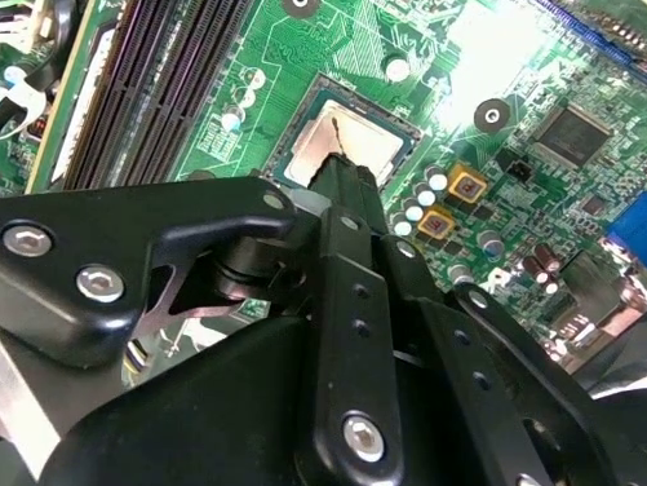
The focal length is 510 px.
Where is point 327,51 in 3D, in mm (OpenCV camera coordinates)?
(1, -63, 166)

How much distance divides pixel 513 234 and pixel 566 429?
4.56 inches

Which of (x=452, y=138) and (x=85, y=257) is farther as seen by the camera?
(x=452, y=138)

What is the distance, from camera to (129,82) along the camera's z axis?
165 millimetres

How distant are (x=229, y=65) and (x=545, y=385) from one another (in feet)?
0.44

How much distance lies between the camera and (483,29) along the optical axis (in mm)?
162

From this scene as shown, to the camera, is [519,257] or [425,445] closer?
[425,445]

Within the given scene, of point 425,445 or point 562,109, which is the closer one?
point 425,445

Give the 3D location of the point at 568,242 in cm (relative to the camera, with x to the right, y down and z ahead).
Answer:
(9.7, 0.0, 20.5)

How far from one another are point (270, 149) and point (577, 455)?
0.13 metres

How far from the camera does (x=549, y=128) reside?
0.18 m

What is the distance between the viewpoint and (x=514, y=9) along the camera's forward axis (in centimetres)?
15.8

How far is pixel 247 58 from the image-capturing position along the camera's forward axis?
0.17 m

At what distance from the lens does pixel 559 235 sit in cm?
20.4

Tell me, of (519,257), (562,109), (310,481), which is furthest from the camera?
(519,257)

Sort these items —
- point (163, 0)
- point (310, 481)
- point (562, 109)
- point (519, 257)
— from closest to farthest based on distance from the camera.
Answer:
1. point (310, 481)
2. point (163, 0)
3. point (562, 109)
4. point (519, 257)

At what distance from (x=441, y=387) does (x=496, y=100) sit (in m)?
0.12

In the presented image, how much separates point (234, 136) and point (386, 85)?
0.06m

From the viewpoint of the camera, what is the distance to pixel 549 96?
0.17 m

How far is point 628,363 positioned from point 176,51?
6.90 inches

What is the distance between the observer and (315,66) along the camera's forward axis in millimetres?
169

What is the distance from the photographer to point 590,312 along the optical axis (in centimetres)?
19.0

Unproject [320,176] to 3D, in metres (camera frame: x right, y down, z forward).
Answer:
(-0.001, -0.021, 0.161)
